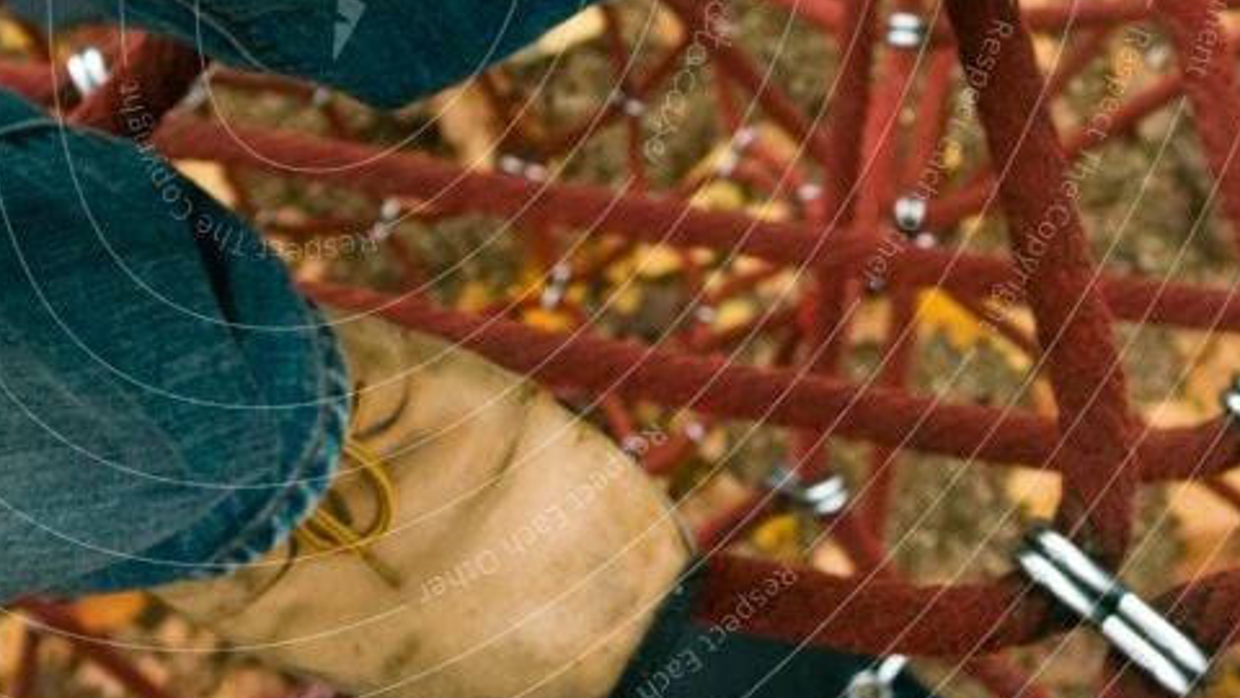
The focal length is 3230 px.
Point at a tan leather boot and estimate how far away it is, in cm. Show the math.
Position in the image: (461, 549)
Endpoints: (161, 590), (688, 549)
Size in the image = sqrt((688 - 161)^2 + (590 - 549)^2) = 529 px
Physical size ≈ 17.9 cm
Distance from the camera = focal length * physical size / size in the image = 3230 * 17.9 / 529 = 109.3 cm
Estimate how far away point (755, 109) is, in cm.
175.7
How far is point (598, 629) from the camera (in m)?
1.099
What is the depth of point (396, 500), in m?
1.076
